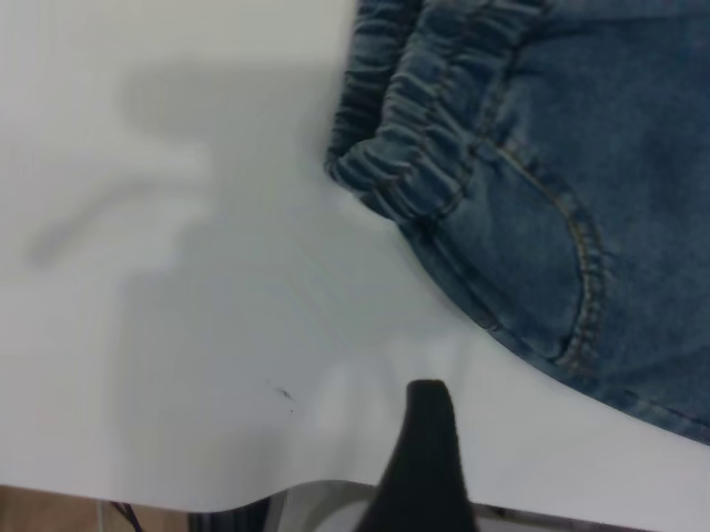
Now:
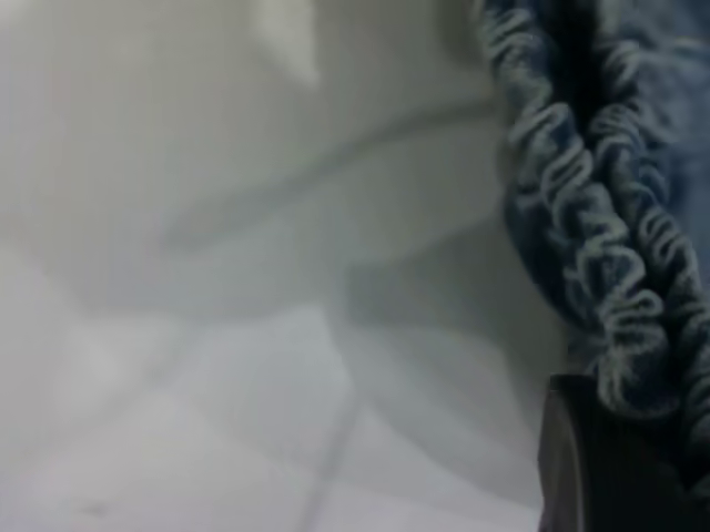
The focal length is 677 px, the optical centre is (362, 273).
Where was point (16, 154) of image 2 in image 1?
[190, 181]
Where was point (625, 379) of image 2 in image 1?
moved
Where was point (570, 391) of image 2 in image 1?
on the gripper
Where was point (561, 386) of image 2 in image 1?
on the gripper
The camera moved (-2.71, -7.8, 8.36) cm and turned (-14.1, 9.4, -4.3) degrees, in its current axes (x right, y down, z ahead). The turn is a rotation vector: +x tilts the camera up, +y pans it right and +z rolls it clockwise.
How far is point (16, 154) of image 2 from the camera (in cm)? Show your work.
Match in image 1: (190, 181)
Lens distortion: small
With the camera's turn undone = (190, 181) rotated by (14.1, -9.4, 4.3) degrees = (63, -29)
Parallax in y = -29 - 154 = -183 px
Pixels from centre = -29 - 273 = -302 px
Depth = (focal length · move down - pixels from centre · move ahead) / parallax = (677 · (-7.8) - (-302) · 8.36) / (-183) = (-5280.6 - (-2524.72)) / (-183) = -2755.88 / (-183) = 15.1 cm
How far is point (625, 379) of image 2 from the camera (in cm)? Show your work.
Match in image 1: it moved, so can't triangulate
Depth ≈ 11.4 cm
